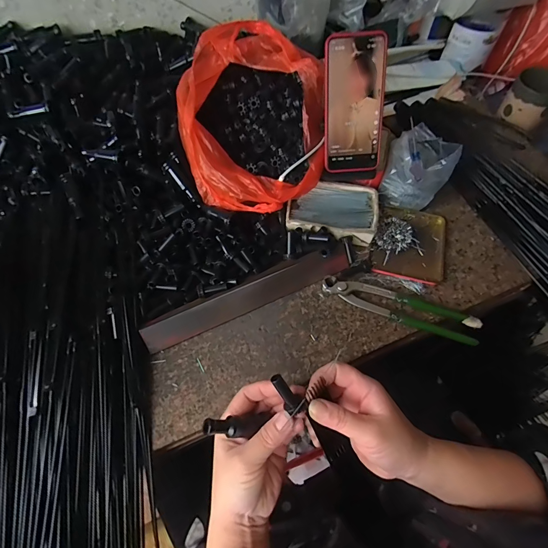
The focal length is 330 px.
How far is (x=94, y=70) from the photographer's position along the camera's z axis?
1.736ft

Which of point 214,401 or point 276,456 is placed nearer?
point 276,456

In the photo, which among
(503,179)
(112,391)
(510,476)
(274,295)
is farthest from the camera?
(503,179)

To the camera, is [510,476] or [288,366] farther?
[288,366]

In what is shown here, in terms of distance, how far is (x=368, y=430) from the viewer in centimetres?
26.8

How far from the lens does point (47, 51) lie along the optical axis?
0.531 metres

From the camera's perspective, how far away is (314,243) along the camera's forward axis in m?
0.454

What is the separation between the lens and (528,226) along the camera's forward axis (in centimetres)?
46.5

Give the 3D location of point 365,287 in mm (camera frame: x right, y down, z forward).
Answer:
(121, 18, 435)

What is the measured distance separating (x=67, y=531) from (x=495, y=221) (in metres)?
0.639

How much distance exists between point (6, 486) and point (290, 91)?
1.930 ft

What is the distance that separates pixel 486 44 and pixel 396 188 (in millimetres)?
425

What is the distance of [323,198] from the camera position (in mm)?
489

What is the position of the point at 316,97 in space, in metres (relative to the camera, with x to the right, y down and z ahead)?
(0.060, -0.245, 0.456)

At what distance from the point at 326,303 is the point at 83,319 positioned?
0.302 metres

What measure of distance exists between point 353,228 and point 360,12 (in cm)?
41.7

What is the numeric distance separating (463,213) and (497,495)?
1.259ft

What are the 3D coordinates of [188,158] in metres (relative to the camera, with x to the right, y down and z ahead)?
(-0.124, -0.168, 0.477)

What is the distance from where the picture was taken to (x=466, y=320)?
1.371 feet

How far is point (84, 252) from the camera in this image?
1.407ft

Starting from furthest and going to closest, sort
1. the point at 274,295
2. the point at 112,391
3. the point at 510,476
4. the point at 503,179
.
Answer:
the point at 503,179 → the point at 274,295 → the point at 112,391 → the point at 510,476

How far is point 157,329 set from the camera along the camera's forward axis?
16.09 inches

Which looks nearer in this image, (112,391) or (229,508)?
(229,508)
